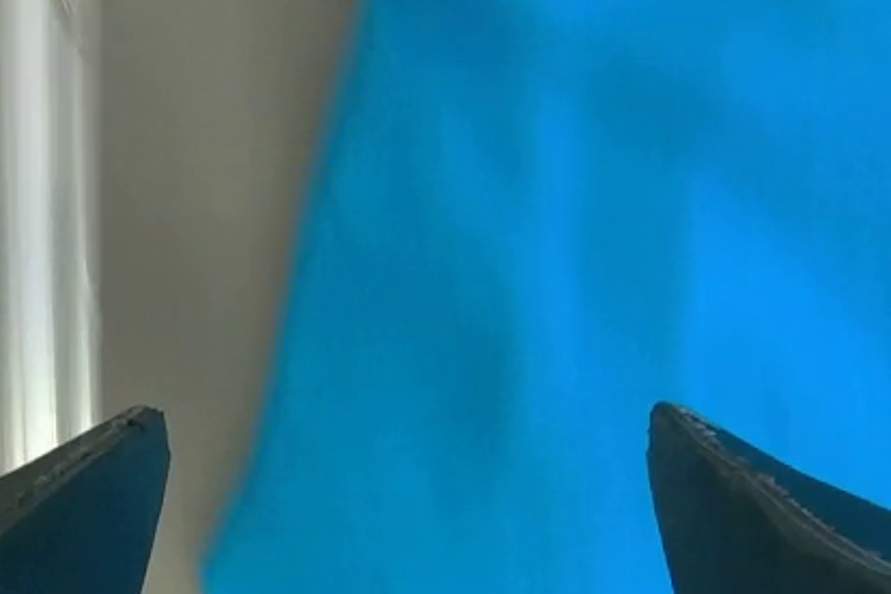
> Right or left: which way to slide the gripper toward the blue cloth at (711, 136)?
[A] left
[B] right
B
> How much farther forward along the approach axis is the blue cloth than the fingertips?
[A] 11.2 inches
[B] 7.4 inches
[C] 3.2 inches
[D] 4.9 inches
C
